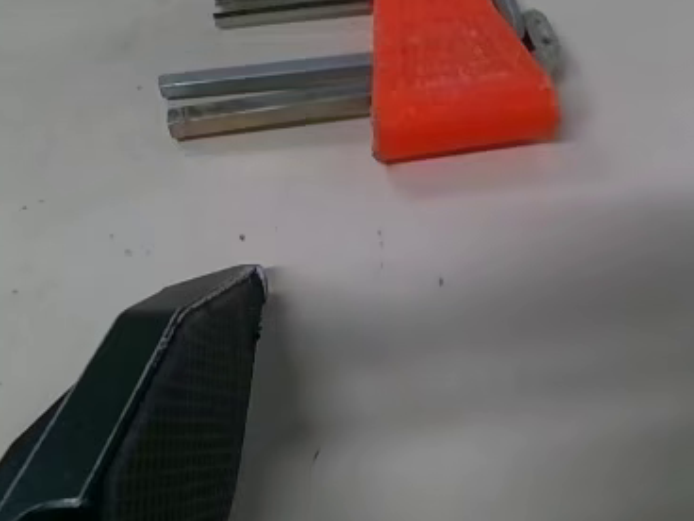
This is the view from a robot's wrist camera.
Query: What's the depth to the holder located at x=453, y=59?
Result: Depth: 11.7 cm.
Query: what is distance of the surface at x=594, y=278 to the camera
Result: 10.3 cm or so.
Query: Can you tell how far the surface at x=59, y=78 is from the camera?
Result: The camera is 13.3 cm from the surface at x=59, y=78.
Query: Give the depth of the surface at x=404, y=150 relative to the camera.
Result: The depth is 11.6 cm.
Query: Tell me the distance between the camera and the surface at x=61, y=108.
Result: Roughly 12.9 cm.
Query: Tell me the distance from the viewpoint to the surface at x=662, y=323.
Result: Roughly 9.8 cm.
